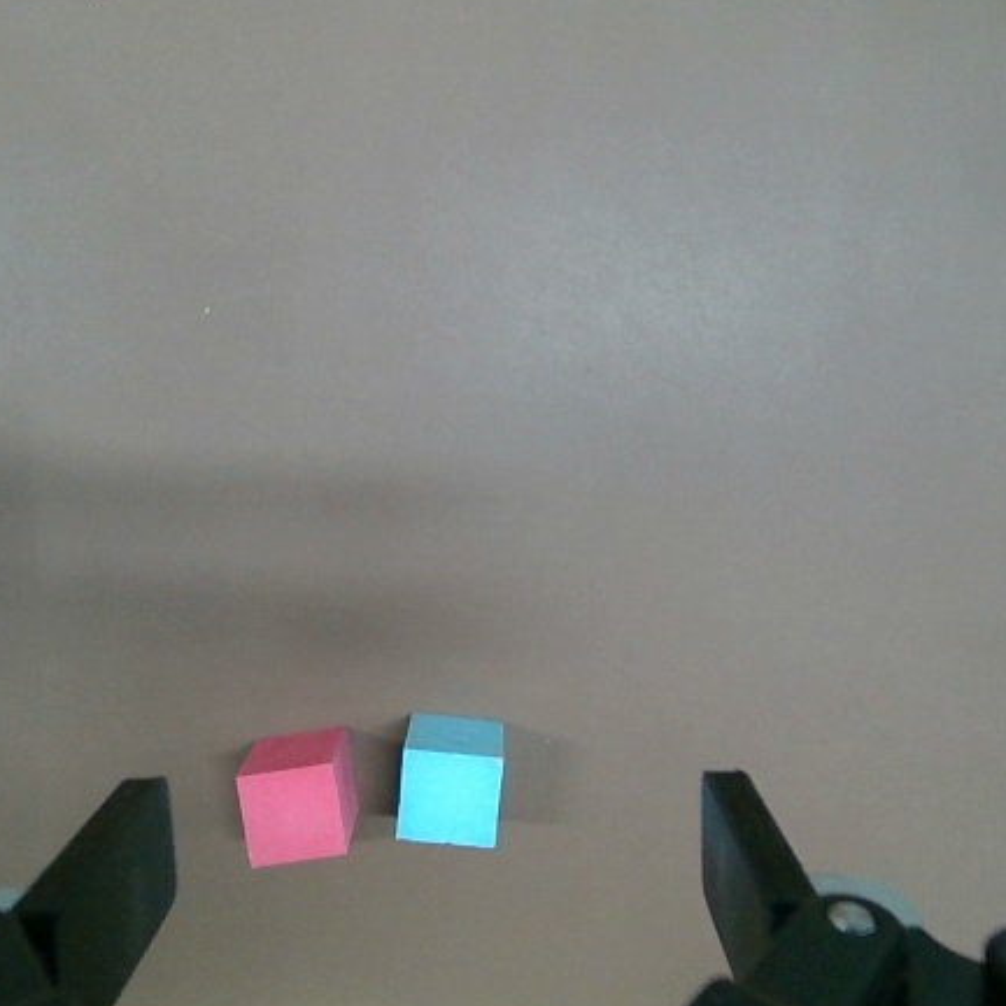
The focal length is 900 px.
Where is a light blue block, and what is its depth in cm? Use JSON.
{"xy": [455, 755], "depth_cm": 54.6}
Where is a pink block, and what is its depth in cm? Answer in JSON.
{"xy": [294, 785], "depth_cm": 54.3}
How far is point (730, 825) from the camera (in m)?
0.130
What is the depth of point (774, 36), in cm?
55.6
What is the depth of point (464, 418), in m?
0.577
